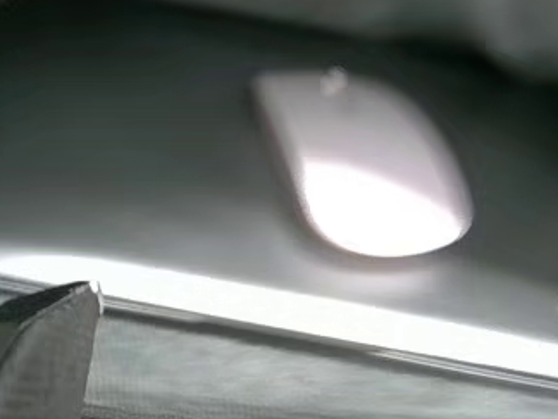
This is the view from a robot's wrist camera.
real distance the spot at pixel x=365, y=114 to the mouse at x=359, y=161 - 0.026 m
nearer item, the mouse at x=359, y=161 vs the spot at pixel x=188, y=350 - the spot at pixel x=188, y=350
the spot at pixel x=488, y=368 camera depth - 0.192 m
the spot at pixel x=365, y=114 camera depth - 0.246 m
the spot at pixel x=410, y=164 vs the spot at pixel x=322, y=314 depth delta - 0.043 m
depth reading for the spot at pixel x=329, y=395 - 0.182 m
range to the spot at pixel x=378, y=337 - 0.191 m
